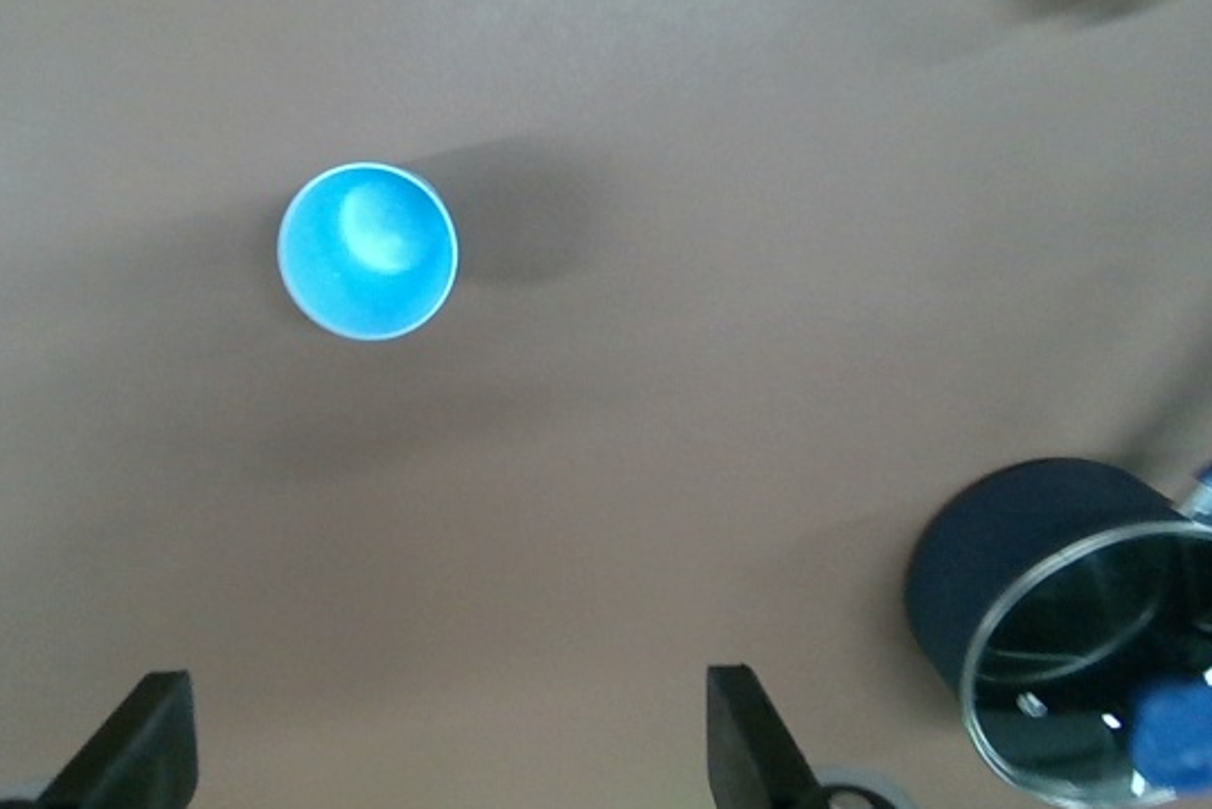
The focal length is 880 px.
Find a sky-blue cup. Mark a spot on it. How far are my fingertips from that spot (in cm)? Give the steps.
Where the fingertips would meet: at (455, 679), depth ≈ 16.4 cm
Sky-blue cup: at (368, 235), depth ≈ 43.8 cm
Ahead = object depth - fingertip depth = 43.8 - 16.4 = 27.4 cm
Right of the fingertips ≈ -6.2 cm
Down from the fingertips ≈ -12.3 cm
Distance = √(ahead² + right² + down²) = √(27.4² + (-6.2)² + (-12.3)²) = 30.7 cm
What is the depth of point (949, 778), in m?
0.567
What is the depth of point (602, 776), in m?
0.565
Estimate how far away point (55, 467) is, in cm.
49.0
